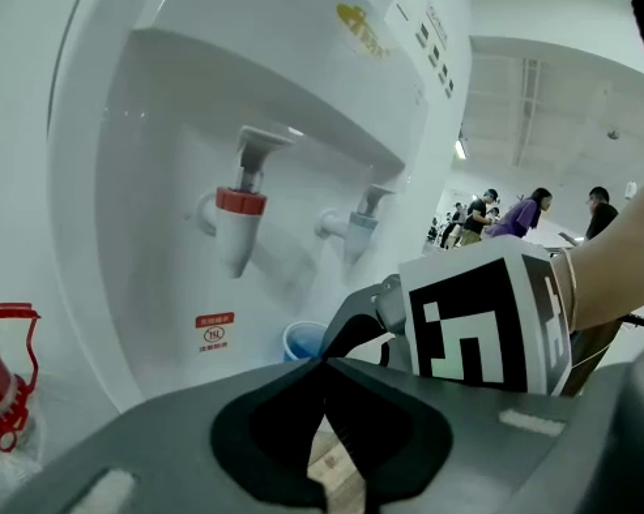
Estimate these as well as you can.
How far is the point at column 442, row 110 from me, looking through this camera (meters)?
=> 0.785 meters
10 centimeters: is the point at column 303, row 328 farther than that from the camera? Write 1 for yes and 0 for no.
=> 1
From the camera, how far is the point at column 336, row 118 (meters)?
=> 0.123 meters
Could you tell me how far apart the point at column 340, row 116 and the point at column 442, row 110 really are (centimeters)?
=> 110.5 centimeters
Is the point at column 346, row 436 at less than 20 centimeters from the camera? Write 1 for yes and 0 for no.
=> 1
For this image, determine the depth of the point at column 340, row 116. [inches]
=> 4.8 inches
